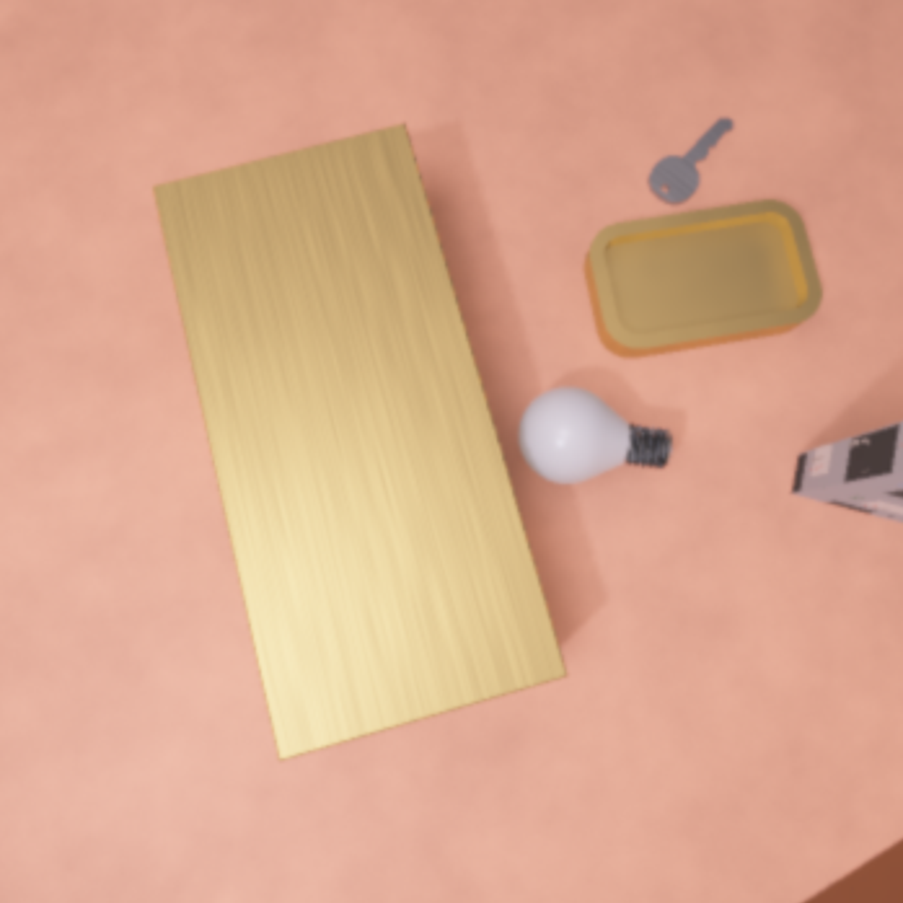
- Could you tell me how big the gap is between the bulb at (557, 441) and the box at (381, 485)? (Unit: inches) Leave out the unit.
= 0.4
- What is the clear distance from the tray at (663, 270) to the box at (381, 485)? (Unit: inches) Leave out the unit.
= 2.3
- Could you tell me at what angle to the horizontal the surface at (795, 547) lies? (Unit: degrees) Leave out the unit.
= 0
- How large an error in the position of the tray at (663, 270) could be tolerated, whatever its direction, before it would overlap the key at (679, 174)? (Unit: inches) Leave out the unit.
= 0.4
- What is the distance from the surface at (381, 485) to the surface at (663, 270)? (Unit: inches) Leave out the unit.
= 6.2
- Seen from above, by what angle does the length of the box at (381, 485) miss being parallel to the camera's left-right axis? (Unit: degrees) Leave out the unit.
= 74
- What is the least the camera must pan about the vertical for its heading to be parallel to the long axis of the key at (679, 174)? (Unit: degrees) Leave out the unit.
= 45
